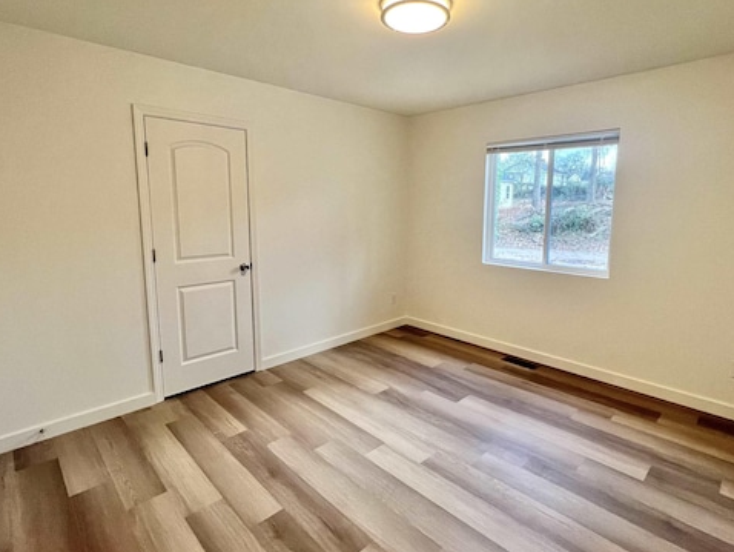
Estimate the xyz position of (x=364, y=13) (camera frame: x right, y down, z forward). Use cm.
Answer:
(0, -133, 192)

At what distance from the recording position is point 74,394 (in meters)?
2.65

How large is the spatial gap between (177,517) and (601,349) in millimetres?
3003

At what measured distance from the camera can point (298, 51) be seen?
8.05 ft

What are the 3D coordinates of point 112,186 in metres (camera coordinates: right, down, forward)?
(-1.60, -0.58, 2.61)

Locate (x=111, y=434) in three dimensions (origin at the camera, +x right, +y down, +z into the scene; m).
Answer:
(-1.56, 0.96, 2.62)

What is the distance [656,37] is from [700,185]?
102cm

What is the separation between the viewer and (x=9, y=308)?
2.38 meters

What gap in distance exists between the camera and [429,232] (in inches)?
167

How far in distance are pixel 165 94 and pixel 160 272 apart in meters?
1.22

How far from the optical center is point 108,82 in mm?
2503

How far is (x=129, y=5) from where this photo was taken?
76.1 inches

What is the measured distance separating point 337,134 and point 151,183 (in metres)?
1.67

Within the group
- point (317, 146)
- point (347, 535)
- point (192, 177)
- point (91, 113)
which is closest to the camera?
point (347, 535)

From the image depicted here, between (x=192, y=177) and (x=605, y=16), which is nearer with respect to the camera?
(x=605, y=16)

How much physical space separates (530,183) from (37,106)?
3.48 metres

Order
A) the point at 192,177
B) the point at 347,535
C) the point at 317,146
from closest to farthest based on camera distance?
the point at 347,535
the point at 192,177
the point at 317,146

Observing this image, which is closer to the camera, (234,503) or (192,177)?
(234,503)

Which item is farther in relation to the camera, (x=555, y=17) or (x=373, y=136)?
(x=373, y=136)

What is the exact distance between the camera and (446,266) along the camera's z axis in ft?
13.5

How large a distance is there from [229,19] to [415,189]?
2616mm

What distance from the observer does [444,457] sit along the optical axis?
89.2 inches

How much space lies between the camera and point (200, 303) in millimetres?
3114
